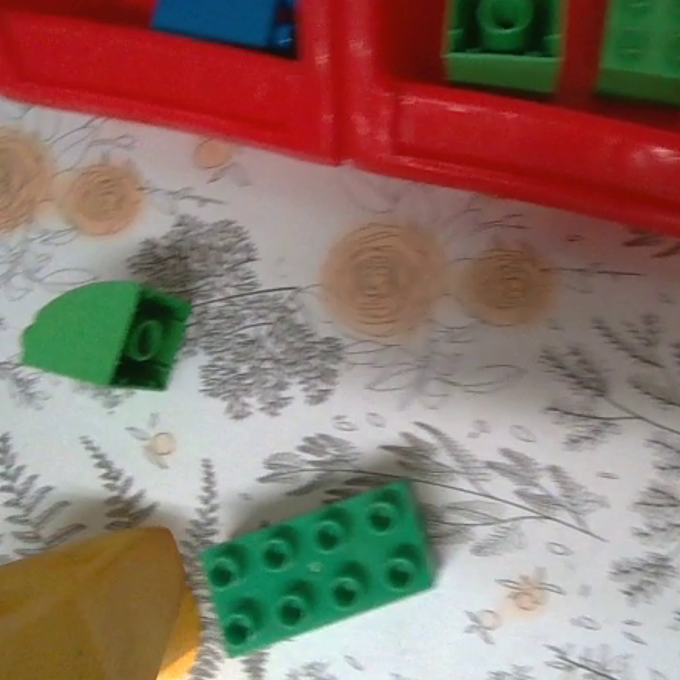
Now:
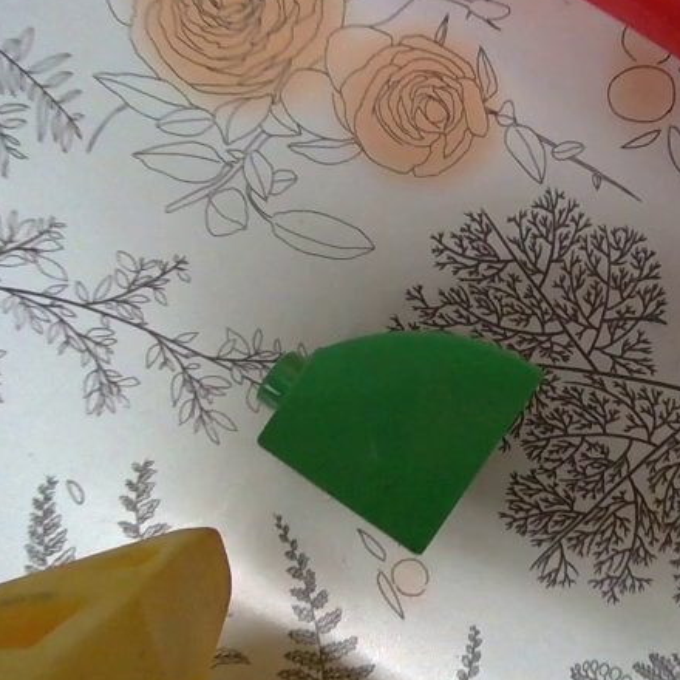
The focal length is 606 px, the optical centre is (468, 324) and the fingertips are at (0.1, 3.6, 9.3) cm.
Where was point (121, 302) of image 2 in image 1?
out of view
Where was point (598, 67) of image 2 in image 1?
[186, 148]
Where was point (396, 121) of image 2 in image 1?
[93, 210]
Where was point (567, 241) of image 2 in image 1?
[196, 237]
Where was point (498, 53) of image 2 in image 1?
[136, 159]
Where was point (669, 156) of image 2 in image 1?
[234, 178]
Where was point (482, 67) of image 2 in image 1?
[130, 169]
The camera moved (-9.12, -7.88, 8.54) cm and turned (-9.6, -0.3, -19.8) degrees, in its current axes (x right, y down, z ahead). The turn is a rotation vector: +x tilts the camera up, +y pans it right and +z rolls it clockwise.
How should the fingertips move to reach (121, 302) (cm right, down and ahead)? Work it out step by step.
In image 1: out of view, so can't triangulate
Estimated depth ≈ 11.8 cm
Right of the camera = (x - centre x) · depth / focal length = (121 - 468) · 11.8 / 606 = -6.8 cm
Down from the camera = (y - centre y) · depth / focal length = (302 - 324) · 11.8 / 606 = -0.4 cm
Offset = (right, down, depth) - fingertips = (-6.8, -0.4, 11.8) - (0.1, 3.6, 9.3) = (-6.9, -4.0, 2.5) cm
Would closing now pinch that exact spot? no
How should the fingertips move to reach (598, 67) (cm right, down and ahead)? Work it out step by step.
In image 1: (186, 148)
Lens distortion: small
Corrected for the turn = (186, 148) rotated by (9.6, 0.3, 19.8) degrees = (268, -61)
Disparity in x = 268 - 598 = -330 px
Pixels from centre = 268 - 468 = -200 px
Depth = (focal length · move right - pixels from centre · move ahead) / disparity = (606 · (-9.12) - (-200) · 8.54) / (-330) = (-5526.72 - (-1708)) / (-330) = -3818.72 / (-330) = 11.6 cm
Right of the camera = (x - centre x) · depth / focal length = (598 - 468) · 11.6 / 606 = 2.5 cm
Down from the camera = (y - centre y) · depth / focal length = (67 - 324) · 11.6 / 606 = -4.9 cm
Offset = (right, down, depth) - fingertips = (2.5, -4.9, 11.6) - (0.1, 3.6, 9.3) = (2.4, -8.5, 2.3) cm
Would closing now pinch that exact spot? no
